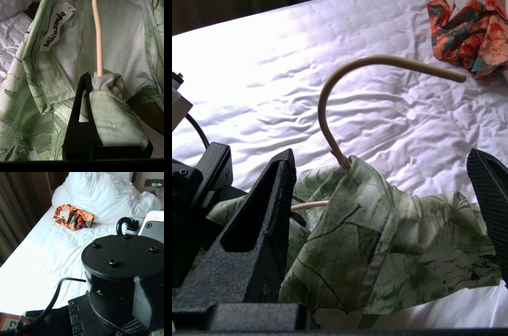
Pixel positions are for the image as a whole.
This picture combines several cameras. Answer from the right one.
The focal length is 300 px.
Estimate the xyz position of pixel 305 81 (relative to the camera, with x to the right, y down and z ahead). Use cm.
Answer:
(-9.2, -23.0, 80.2)

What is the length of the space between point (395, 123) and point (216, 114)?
438 mm

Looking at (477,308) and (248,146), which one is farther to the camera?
(248,146)

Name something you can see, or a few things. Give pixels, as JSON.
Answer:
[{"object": "shirt", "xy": [364, 243]}]

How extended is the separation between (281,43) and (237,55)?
0.128 m

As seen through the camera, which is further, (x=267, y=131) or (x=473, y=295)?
(x=267, y=131)

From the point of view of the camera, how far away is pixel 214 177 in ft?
0.854

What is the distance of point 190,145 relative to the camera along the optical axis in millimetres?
682

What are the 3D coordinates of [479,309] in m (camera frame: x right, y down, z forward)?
(0.268, 0.274, 0.555)

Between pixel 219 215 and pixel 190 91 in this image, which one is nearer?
pixel 219 215

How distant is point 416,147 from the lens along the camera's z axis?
0.735 metres

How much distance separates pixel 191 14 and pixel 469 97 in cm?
153.1

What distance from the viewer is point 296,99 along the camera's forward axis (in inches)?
30.40

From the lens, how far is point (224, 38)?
2.763 feet

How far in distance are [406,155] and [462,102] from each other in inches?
10.34

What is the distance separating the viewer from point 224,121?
2.368 ft

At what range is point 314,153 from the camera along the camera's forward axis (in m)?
0.705

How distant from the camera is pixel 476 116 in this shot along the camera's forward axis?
0.809m
